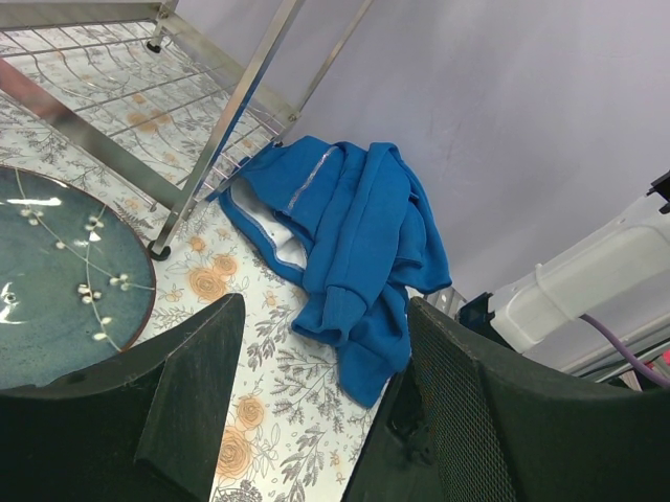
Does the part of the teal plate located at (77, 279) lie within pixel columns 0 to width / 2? yes
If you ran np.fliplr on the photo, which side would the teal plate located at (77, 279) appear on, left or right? right
